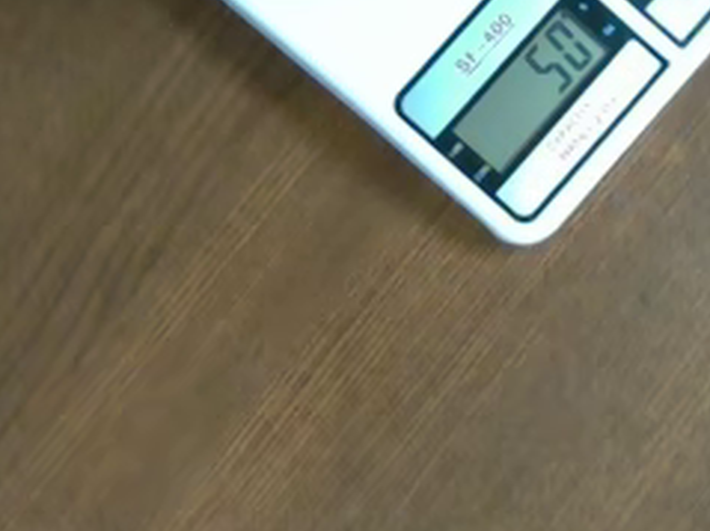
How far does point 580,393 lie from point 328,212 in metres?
0.10

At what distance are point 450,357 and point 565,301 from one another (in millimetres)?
41

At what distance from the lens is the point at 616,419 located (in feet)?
0.97

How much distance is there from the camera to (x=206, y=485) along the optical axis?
0.30 meters

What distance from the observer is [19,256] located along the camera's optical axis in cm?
31.9

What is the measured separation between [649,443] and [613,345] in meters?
0.03

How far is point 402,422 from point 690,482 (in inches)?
3.57

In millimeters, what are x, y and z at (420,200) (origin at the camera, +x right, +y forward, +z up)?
(21, 309, 21)

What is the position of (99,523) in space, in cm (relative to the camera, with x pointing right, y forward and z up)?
(-8.0, 30.6, -8.1)

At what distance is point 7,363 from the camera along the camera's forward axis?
0.32 m

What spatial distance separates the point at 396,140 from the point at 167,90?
0.269 ft

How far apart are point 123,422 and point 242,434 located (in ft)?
0.12

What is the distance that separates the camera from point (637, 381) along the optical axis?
0.970 feet

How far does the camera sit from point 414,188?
31.0cm

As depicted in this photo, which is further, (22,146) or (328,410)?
(22,146)

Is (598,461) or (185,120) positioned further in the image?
(185,120)

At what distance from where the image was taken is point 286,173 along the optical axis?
31.4 cm

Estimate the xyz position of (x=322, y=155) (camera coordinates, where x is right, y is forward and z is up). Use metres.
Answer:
(-0.010, 0.314, 0.035)

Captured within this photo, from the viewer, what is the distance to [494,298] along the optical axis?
0.993 feet

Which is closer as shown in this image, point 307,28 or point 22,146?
point 307,28

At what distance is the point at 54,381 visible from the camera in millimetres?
313
